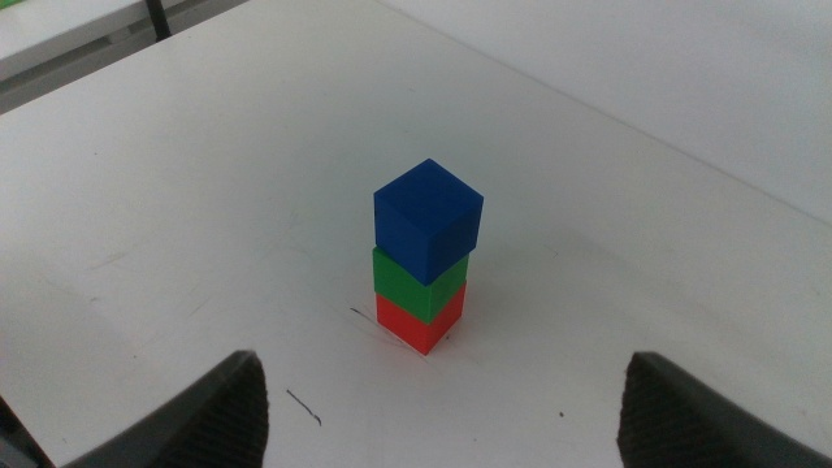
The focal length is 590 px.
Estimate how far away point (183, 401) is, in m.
0.093
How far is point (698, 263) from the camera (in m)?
0.528
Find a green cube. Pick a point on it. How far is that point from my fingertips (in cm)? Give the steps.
Where the fingertips would meet: at (443, 395), depth ≈ 11.9 cm
Green cube: at (423, 299), depth ≈ 39.3 cm
Ahead = object depth - fingertip depth = 39.3 - 11.9 = 27.4 cm
Right of the fingertips ≈ 0.3 cm
Down from the fingertips ≈ 1.0 cm
Distance = sqrt(ahead^2 + right^2 + down^2) = sqrt(27.4^2 + 0.3^2 + 1.0^2) = 27.4 cm
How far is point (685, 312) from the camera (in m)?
0.492
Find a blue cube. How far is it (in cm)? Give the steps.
Position in the image: (429, 207)
Opposite edges: (391, 257), (459, 181)
Span in the image = sqrt((459 - 391)^2 + (257 - 181)^2) = 102 px
Actual span ≈ 6.6 cm
Distance = focal length * actual span / span in the image = 590 * 6.6 / 102 = 38.2 cm
